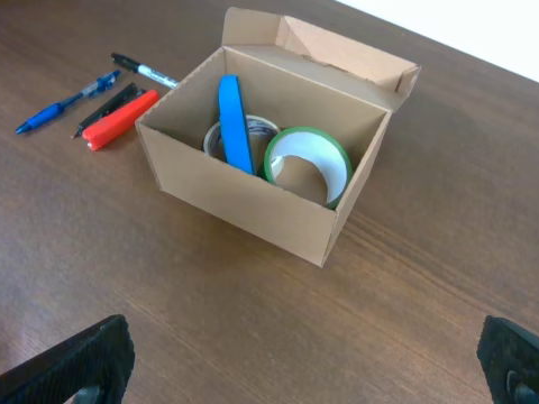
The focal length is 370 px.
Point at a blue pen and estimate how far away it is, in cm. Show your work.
Location: (103, 83)
Opposite edges: (16, 132), (118, 74)
Size in pixels = sqrt((118 - 16)^2 + (132 - 74)^2) = 117 px
True size ≈ 14.0 cm
Distance = focal length * true size / size in pixels = 370 * 14.0 / 117 = 44.3 cm
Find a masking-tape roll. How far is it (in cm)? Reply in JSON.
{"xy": [303, 141], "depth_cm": 37.7}
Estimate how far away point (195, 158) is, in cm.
30.9
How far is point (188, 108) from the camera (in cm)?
36.9
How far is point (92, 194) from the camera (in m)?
0.384
